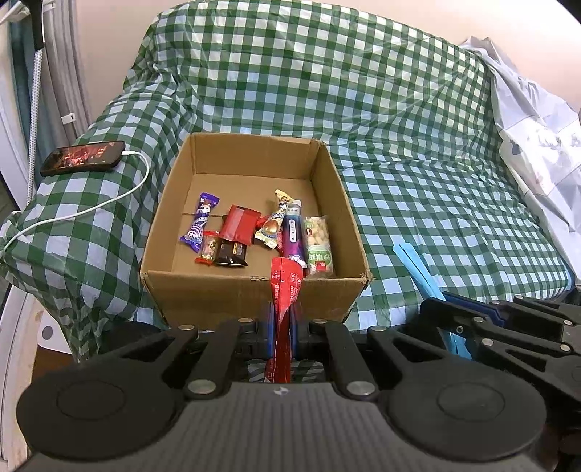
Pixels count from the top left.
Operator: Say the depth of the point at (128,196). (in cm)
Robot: 37.0cm
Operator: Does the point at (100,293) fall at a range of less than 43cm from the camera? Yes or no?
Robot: Yes
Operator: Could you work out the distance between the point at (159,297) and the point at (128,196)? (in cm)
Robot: 17.9cm
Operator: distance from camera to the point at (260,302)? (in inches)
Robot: 12.6in
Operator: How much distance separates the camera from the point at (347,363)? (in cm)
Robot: 7.0cm
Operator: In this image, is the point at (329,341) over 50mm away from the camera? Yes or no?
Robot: Yes
